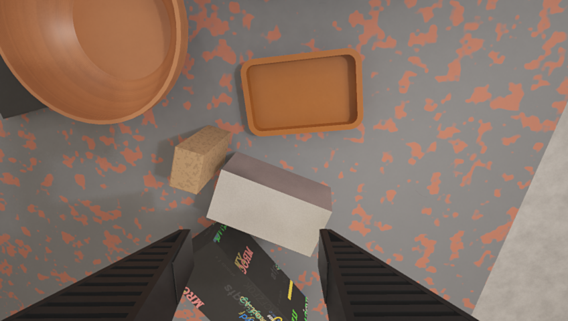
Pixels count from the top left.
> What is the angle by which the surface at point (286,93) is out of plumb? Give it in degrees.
90
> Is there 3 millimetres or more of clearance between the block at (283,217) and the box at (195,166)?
Yes
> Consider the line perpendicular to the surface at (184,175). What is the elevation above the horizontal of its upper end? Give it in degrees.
90
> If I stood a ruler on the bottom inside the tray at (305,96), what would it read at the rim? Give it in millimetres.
8
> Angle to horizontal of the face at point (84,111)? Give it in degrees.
80
